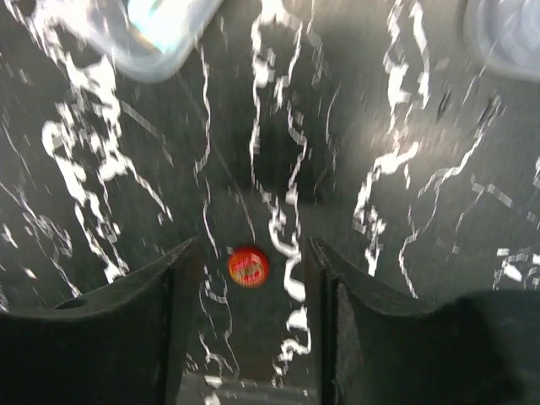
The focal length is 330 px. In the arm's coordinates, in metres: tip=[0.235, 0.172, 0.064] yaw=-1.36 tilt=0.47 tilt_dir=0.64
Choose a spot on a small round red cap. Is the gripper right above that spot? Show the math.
Small round red cap: at (248, 266)
Where the gripper would land: (272, 196)
Error right in the image ≈ -0.014 m
Error up in the image ≈ -0.046 m
Image right, in the arm's axes = (cos(yaw), sin(yaw)) = (cos(-1.36), sin(-1.36)) = (0.209, -0.978)
Image up, in the arm's axes = (-sin(yaw), cos(yaw)) = (0.978, 0.209)
Move = error right * image right + error up * image up = -0.014 * (0.209, -0.978) + (-0.046) * (0.978, 0.209) = (-0.048, 0.004) m
New position = tip + move = (0.235, 0.172) + (-0.048, 0.004) = (0.187, 0.176) m
Distance to move = sqrt((-0.048)^2 + 0.004^2) = 0.048 m
Lined up (within 0.02 m)? 0.048 >= 0.02, so no
